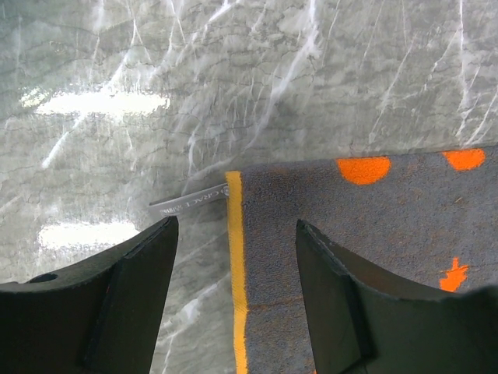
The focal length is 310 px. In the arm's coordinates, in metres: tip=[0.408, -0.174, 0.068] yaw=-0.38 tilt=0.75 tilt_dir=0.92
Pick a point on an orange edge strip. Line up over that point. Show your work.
Orange edge strip: at (236, 229)
Going straight down, the gripper lands at: (220, 202)
Error right in the image ≈ 0.010 m
Error up in the image ≈ -0.020 m
Image right, in the arm's axes = (cos(yaw), sin(yaw)) = (cos(-0.38), sin(-0.38)) = (0.929, -0.371)
Image up, in the arm's axes = (-sin(yaw), cos(yaw)) = (0.371, 0.929)
Move = error right × image right + error up × image up = 0.010 × (0.929, -0.371) + (-0.020) × (0.371, 0.929) = (0.002, -0.022) m
New position = tip + move = (0.408, -0.174) + (0.002, -0.022) = (0.410, -0.196) m
Length of the move = √(0.002² + (-0.022)²) = 0.022 m
Lined up before the move (within 0.02 m)? 0.022 ≥ 0.02, so no
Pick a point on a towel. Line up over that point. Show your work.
Towel: at (417, 214)
Going straight down, the gripper lands at: (220, 202)
Error right in the image ≈ 0.150 m
Error up in the image ≈ -0.015 m
Image right, in the arm's axes = (cos(yaw), sin(yaw)) = (cos(-0.38), sin(-0.38)) = (0.929, -0.371)
Image up, in the arm's axes = (-sin(yaw), cos(yaw)) = (0.371, 0.929)
Move = error right × image right + error up × image up = 0.150 × (0.929, -0.371) + (-0.015) × (0.371, 0.929) = (0.134, -0.070) m
New position = tip + move = (0.408, -0.174) + (0.134, -0.070) = (0.542, -0.244) m
Length of the move = √(0.134² + (-0.070)²) = 0.151 m
Lined up before the move (within 0.02 m)? 0.151 ≥ 0.02, so no
